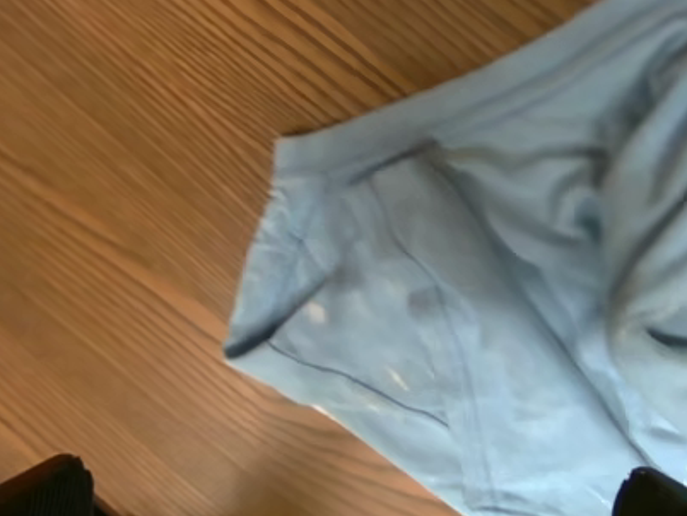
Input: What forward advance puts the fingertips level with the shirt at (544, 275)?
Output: roughly 14.9 centimeters
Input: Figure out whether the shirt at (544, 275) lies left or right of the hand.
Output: right
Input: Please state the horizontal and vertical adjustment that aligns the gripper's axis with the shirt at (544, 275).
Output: right 8.1 centimeters; down 2.8 centimeters
